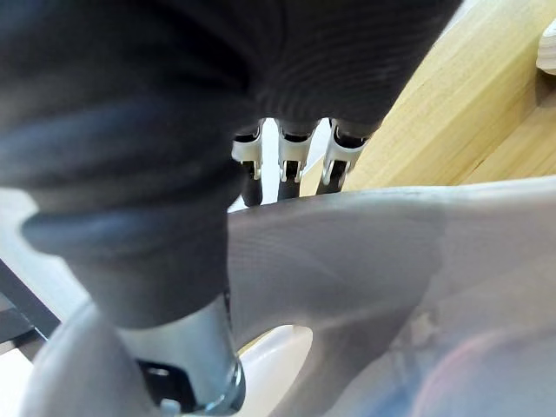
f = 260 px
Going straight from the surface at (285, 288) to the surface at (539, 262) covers 12.2cm.
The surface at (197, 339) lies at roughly 6.5cm from the camera.
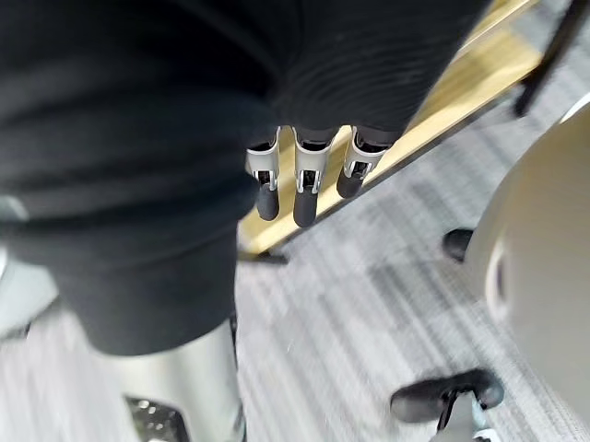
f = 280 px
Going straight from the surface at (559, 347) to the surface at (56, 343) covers 137.4cm.
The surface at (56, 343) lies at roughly 102.4cm from the camera.
